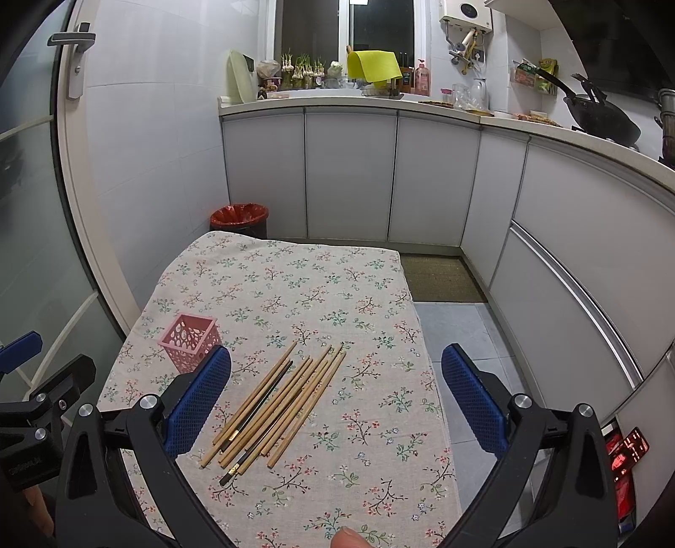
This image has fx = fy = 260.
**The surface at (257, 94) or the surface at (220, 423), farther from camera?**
The surface at (257, 94).

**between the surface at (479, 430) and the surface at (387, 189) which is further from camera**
The surface at (387, 189).

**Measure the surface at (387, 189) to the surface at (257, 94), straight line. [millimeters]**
1018 mm.

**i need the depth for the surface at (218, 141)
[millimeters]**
1003 mm.

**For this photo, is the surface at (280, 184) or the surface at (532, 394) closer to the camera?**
The surface at (532, 394).

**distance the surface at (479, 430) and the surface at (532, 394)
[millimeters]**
828 mm.

